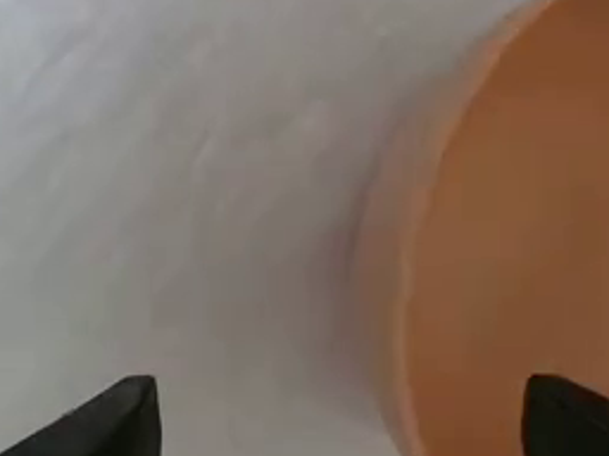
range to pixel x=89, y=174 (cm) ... 18.9
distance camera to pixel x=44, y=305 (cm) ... 18.8
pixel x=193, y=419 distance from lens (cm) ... 20.1
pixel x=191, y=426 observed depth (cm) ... 20.1
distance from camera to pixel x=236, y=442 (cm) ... 20.6
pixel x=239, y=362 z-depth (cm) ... 20.5
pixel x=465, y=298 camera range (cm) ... 21.5
